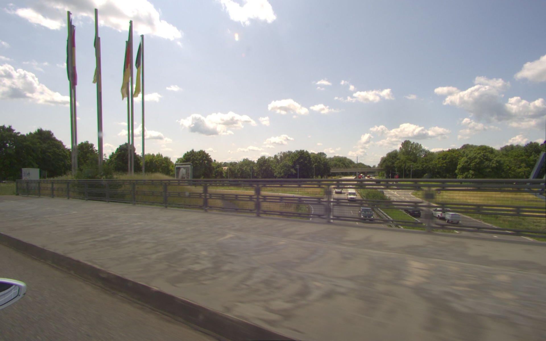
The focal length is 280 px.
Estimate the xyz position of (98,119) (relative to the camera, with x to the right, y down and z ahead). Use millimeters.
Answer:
(-20621, -6387, 32917)

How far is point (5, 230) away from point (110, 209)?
336 cm

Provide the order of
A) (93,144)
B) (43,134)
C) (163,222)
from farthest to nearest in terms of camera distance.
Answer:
(93,144) → (43,134) → (163,222)

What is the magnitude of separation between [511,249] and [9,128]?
290 ft

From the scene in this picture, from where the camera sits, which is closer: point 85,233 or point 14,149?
point 85,233

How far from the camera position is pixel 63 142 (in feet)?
231

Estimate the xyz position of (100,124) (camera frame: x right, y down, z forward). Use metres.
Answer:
(-20.23, -5.74, 32.66)

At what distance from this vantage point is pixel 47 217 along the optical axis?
28.4 ft

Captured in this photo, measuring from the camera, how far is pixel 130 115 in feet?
133

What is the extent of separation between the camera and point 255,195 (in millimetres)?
8052

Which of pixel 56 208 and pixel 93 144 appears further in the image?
pixel 93 144

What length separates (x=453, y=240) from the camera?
24.5 meters

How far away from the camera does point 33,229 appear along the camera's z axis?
6.91m

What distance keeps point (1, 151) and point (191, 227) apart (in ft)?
234

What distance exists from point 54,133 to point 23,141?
15.0 m

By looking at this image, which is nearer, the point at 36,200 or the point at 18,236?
the point at 18,236

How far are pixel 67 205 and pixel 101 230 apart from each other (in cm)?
707

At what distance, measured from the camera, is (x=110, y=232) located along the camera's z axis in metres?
6.42

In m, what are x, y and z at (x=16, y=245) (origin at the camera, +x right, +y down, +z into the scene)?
(-5.58, 1.46, 6.06)

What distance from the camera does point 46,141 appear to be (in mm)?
68194

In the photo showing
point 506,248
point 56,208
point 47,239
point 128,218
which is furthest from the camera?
point 506,248

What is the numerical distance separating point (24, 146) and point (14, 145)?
174 centimetres

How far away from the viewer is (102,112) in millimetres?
39452
